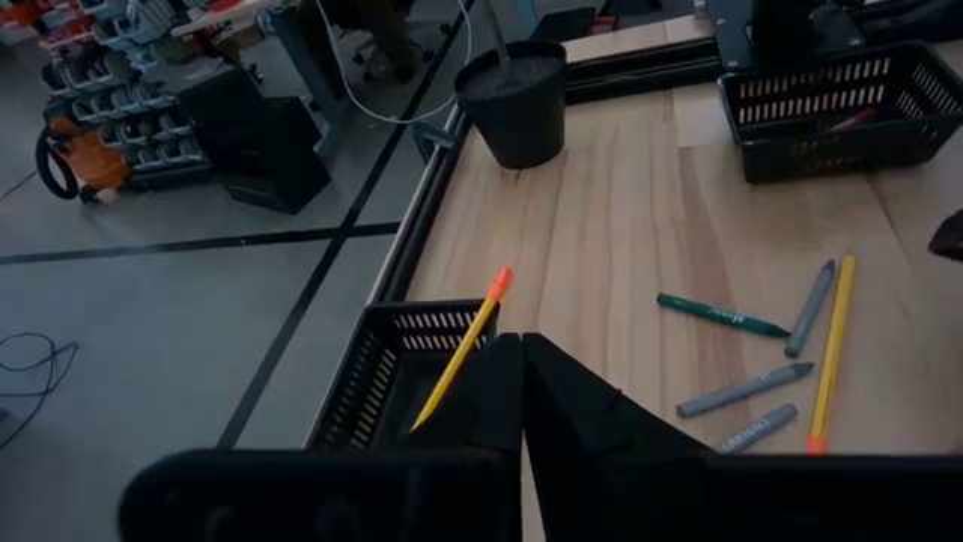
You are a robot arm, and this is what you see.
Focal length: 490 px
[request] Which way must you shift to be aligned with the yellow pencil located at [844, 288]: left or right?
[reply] Right, no doubt.
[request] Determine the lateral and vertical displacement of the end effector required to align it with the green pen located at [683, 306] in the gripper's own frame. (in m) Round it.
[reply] Go 0.13 m right and 0.09 m down.
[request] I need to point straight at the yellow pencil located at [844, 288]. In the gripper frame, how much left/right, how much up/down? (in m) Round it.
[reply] Go 0.23 m right and 0.06 m down.
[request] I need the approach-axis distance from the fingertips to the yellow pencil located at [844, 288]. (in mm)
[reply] 210 mm from the fingertips.
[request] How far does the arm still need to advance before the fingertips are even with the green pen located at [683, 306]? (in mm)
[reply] Roughly 230 mm.
